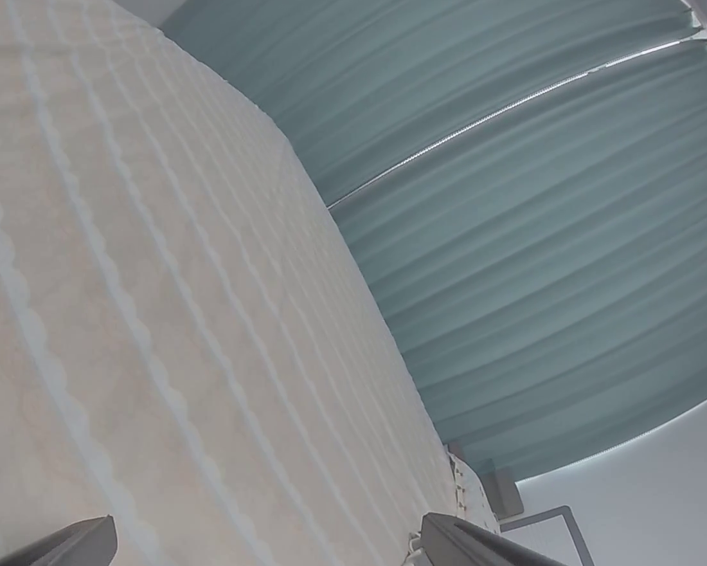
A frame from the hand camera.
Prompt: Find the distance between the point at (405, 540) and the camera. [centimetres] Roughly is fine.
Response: Somewhere near 49 centimetres.

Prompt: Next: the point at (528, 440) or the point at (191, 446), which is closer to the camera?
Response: The point at (191, 446) is closest.

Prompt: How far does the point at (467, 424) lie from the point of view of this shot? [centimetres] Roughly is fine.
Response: That's 164 centimetres.

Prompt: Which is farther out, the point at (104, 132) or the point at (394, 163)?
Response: The point at (394, 163) is the farther one.

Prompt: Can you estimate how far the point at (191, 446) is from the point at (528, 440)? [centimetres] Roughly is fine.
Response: Around 187 centimetres.

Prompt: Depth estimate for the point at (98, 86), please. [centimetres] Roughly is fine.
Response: The depth is 31 centimetres.

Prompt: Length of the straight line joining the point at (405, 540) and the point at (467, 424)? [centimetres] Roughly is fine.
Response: I get 128 centimetres.

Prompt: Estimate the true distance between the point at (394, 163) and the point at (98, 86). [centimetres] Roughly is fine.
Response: Roughly 140 centimetres in a straight line.

